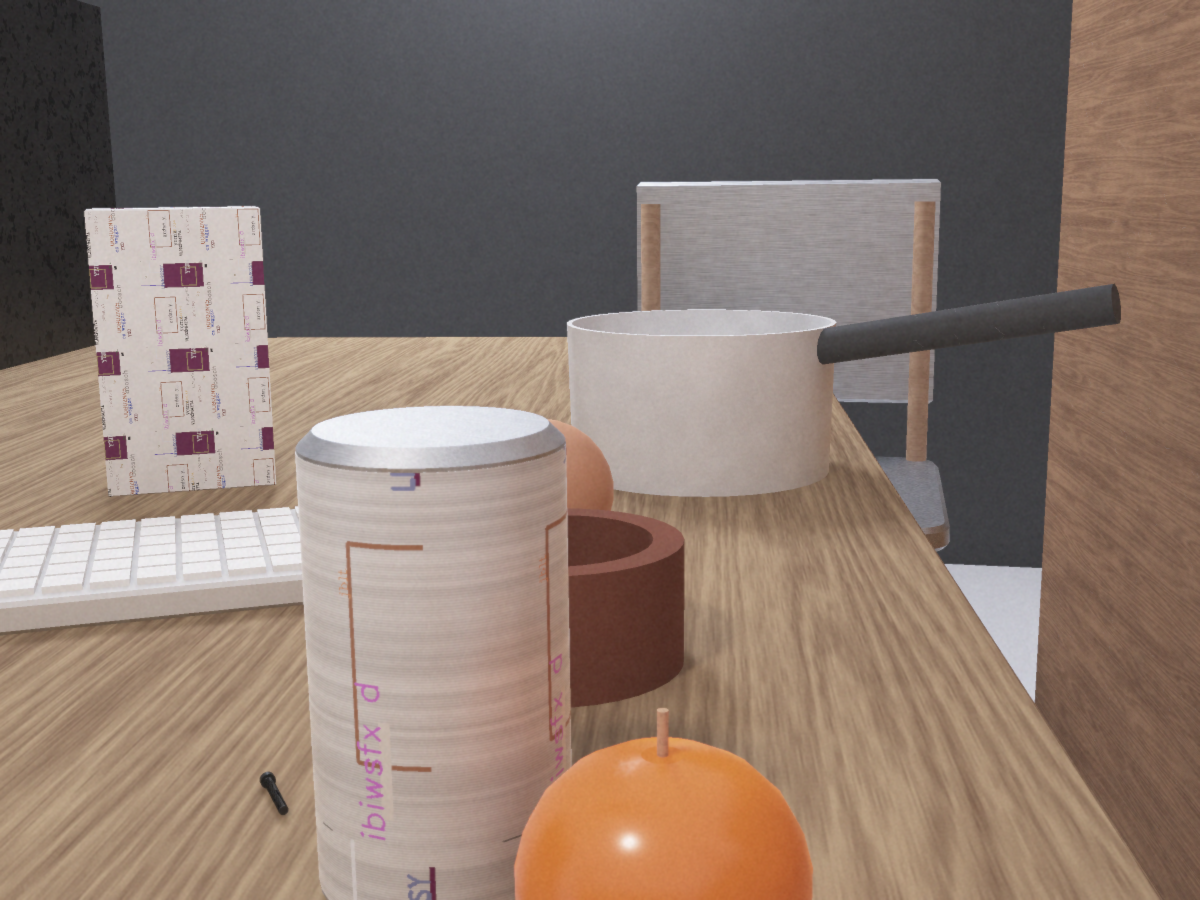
Give the depth of the pot near (759,384) relative to the camera. (Unit: m) -> 0.774m
Determine the distance from the box near (181,348) to the can near (433,644). (Unit: m) -> 0.546m
What is the depth value of the bolt near (274,792) in m? -> 0.396m
